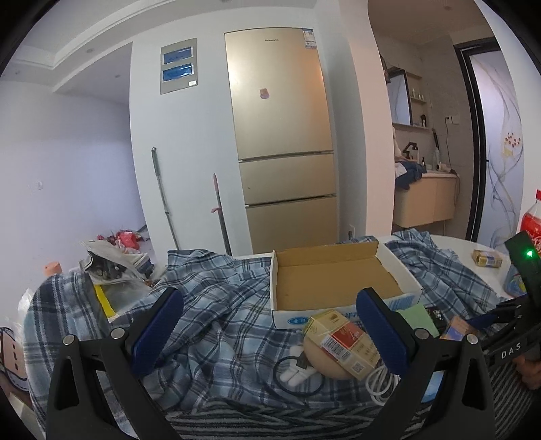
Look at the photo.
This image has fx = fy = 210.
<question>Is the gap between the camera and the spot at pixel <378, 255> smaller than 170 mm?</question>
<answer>No.</answer>
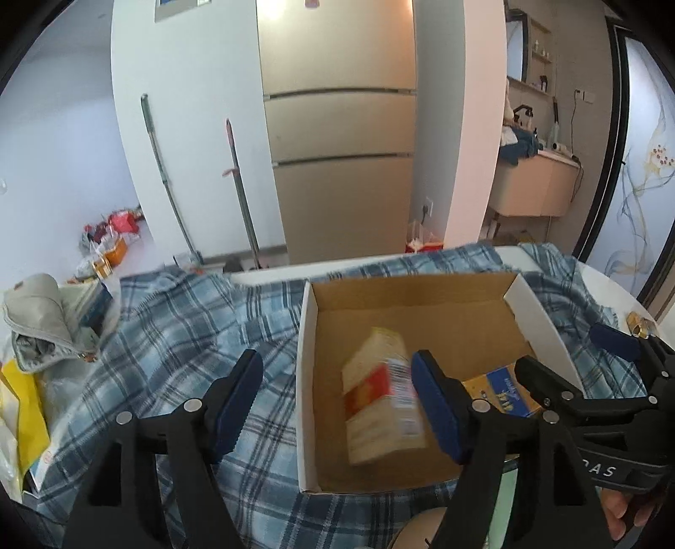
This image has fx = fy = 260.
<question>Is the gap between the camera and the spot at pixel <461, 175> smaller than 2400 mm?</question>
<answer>Yes.</answer>
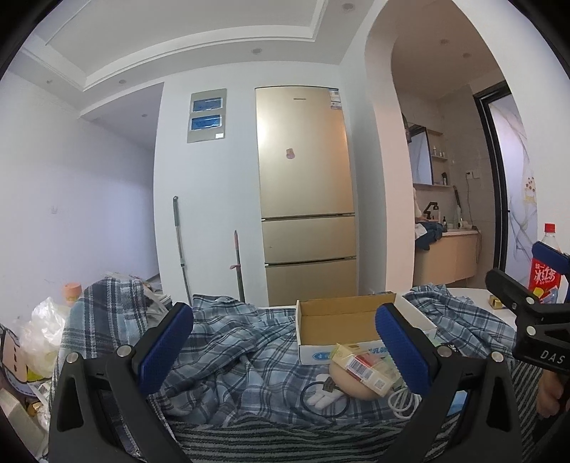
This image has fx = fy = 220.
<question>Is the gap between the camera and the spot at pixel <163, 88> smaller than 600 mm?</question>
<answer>No.</answer>
